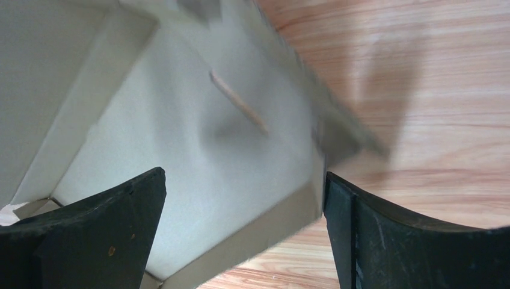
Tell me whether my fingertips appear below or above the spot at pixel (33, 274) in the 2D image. above
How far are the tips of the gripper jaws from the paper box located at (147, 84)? roughly 0.087 metres
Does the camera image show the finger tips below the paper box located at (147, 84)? yes
